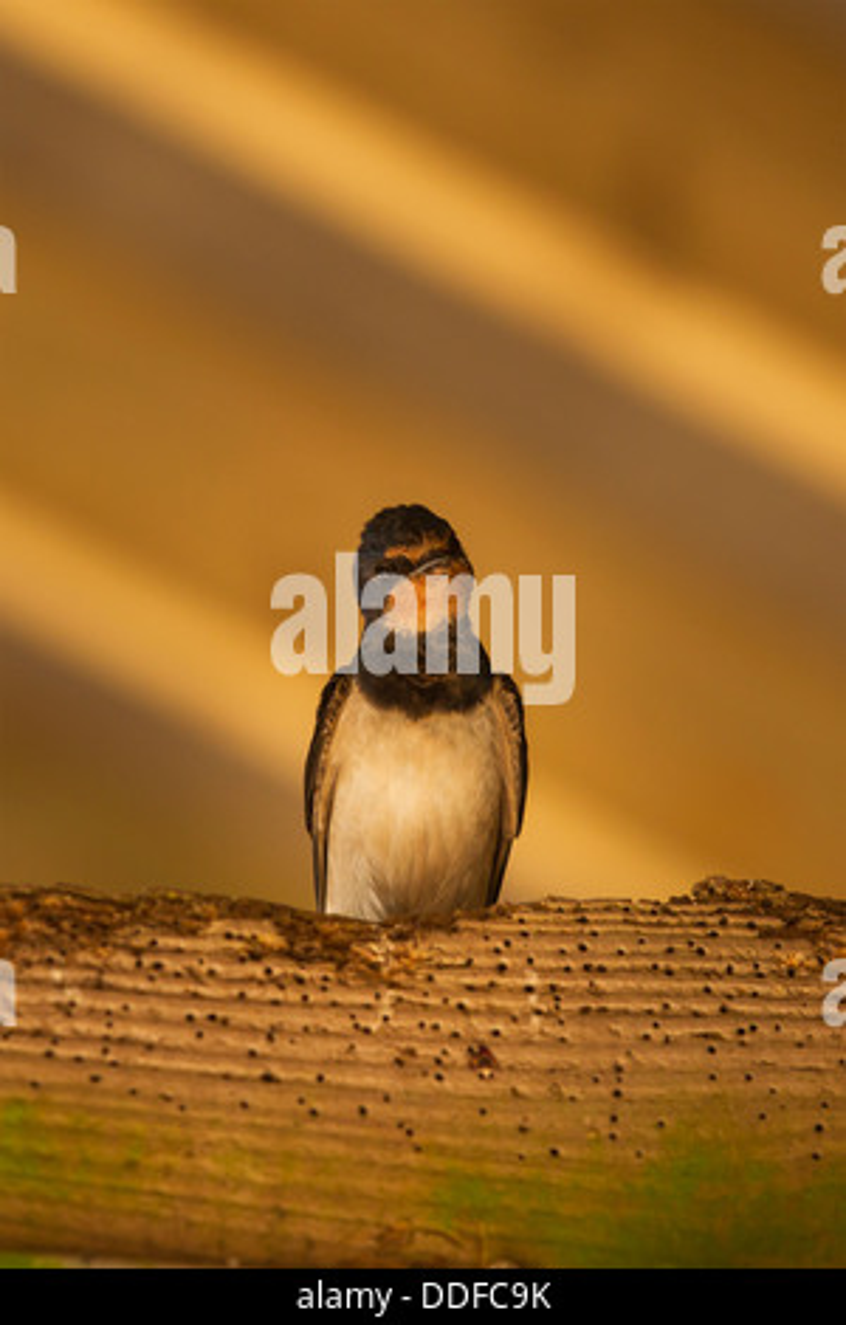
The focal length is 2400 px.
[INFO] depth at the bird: 57.4 centimetres
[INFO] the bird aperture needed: 5.2 centimetres
